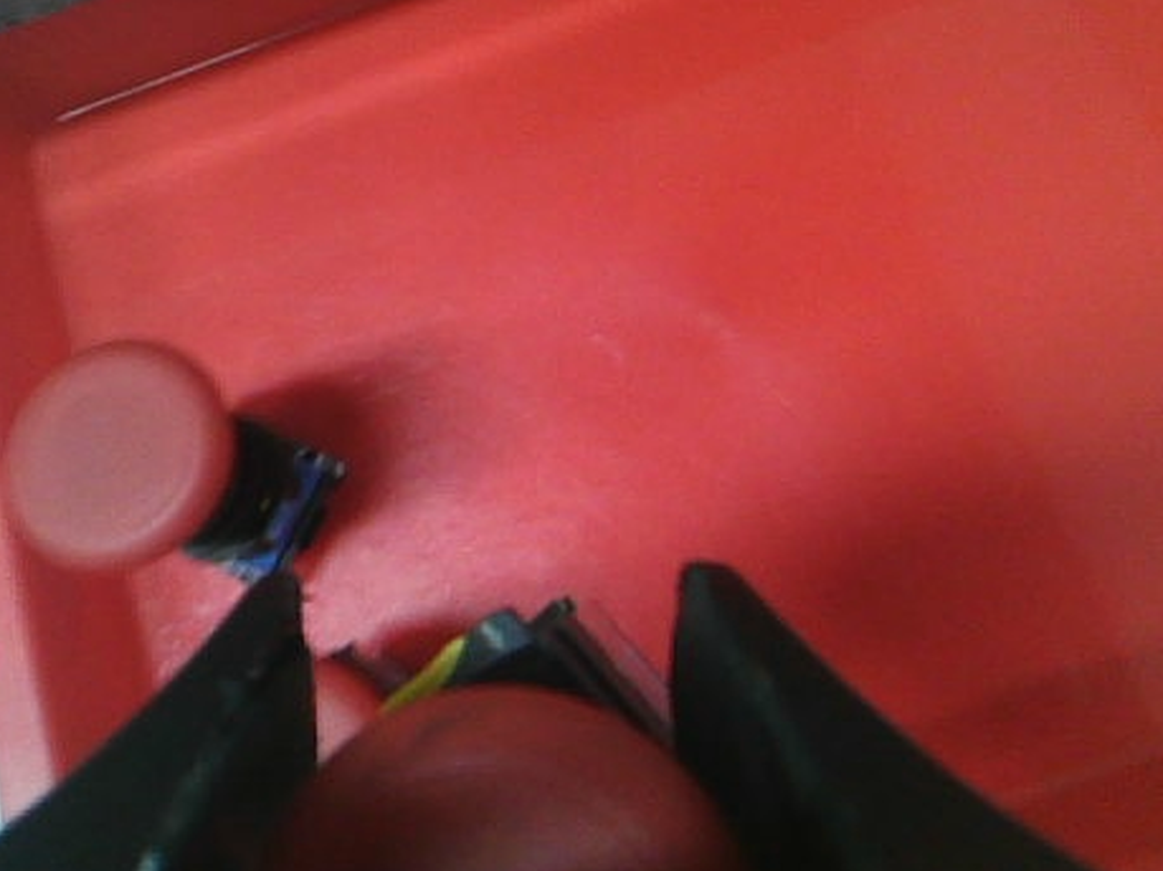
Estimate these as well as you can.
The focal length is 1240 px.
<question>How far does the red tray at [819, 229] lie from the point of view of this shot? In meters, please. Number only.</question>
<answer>0.280</answer>
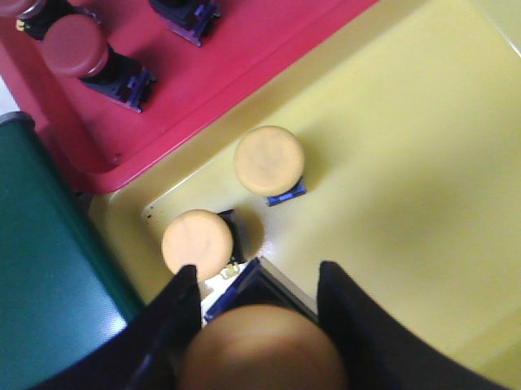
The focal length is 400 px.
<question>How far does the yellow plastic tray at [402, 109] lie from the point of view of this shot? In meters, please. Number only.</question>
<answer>0.283</answer>
